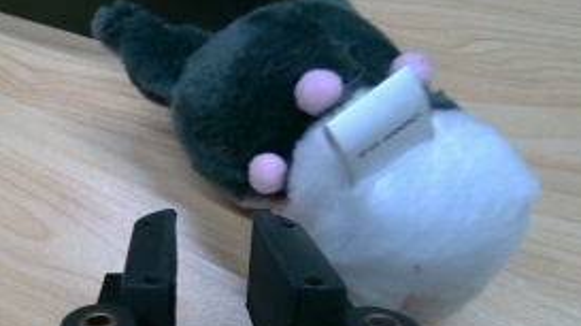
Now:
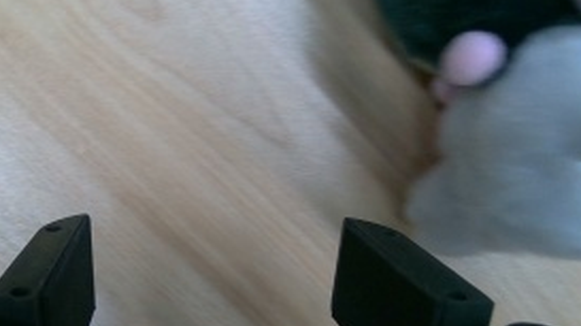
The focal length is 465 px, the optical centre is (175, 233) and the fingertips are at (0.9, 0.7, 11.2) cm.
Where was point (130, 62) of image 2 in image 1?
[27, 273]
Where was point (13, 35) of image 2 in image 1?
out of view
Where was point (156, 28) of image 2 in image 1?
[47, 244]
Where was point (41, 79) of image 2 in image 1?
out of view
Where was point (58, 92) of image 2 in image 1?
out of view
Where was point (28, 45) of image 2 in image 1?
out of view
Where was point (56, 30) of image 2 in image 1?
out of view
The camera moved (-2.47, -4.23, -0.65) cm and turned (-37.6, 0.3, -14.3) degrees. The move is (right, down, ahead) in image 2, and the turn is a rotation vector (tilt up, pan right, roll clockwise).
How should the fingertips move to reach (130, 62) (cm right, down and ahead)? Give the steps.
Match in image 1: (27, 273)
Lens distortion: small
Without the rotation = (27, 273) rotated by (37.6, -0.3, 14.3) degrees = (30, -114)
Parallax in y = -114 - 62 = -176 px
Pixels from centre = -114 - 233 = -347 px
Depth = (focal length * move down - pixels from centre * move ahead) / parallax = (465 * (-4.23) - (-347) * (-0.65)) / (-176) = (-1966.95 - 225.55) / (-176) = -2192.5 / (-176) = 12.5 cm
Right of the camera = (x - centre x) * depth / focal length = (130 - 175) * 12.5 / 465 = -1.2 cm
Down from the camera = (y - centre y) * depth / focal length = (62 - 233) * 12.5 / 465 = -4.6 cm
Offset = (right, down, depth) - fingertips = (-1.2, -4.6, 12.5) - (0.9, 0.7, 11.2) = (-2.1, -5.3, 1.3) cm
Would the fingertips close on that exact spot? no
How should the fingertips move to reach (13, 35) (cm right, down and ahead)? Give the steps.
Match in image 1: out of view, so can't triangulate
Estimated depth ~ 12.4 cm
Right of the camera = (x - centre x) * depth / focal length = (13 - 175) * 12.4 / 465 = -4.3 cm
Down from the camera = (y - centre y) * depth / focal length = (35 - 233) * 12.4 / 465 = -5.3 cm
Offset = (right, down, depth) - fingertips = (-4.3, -5.3, 12.4) - (0.9, 0.7, 11.2) = (-5.2, -6.0, 1.2) cm
Would the fingertips close on that exact spot? no
